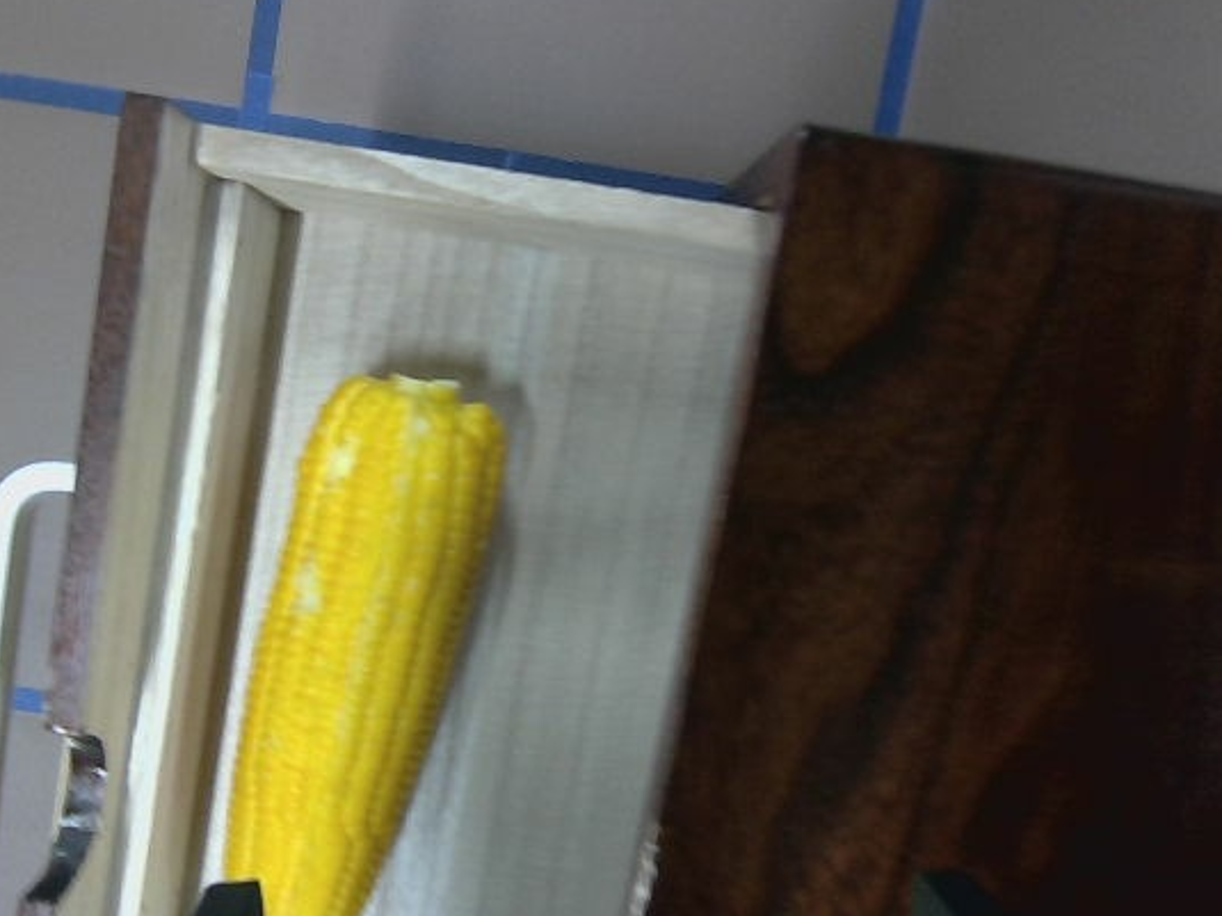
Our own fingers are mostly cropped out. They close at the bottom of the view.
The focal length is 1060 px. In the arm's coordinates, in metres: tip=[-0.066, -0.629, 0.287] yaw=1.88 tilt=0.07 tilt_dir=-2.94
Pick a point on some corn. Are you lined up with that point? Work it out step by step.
Corn: at (403, 460)
Spot straight below the gripper: (537, 672)
Gap right in the image ≈ -0.036 m
Gap up in the image ≈ 0.068 m
Image right, in the arm's axes = (cos(yaw), sin(yaw)) = (cos(1.88), sin(1.88)) = (-0.304, 0.953)
Image up, in the arm's axes = (-sin(yaw), cos(yaw)) = (-0.953, -0.304)
Move = gap right × image right + gap up × image up = -0.036 × (-0.304, 0.953) + 0.068 × (-0.953, -0.304) = (-0.054, -0.055) m
Target = tip + move = (-0.066, -0.629) + (-0.054, -0.055) = (-0.120, -0.684) m
Distance to move = √((-0.054)² + (-0.055)²) = 0.077 m
Lined up (within 0.02 m)? 0.077 ≥ 0.02, so no
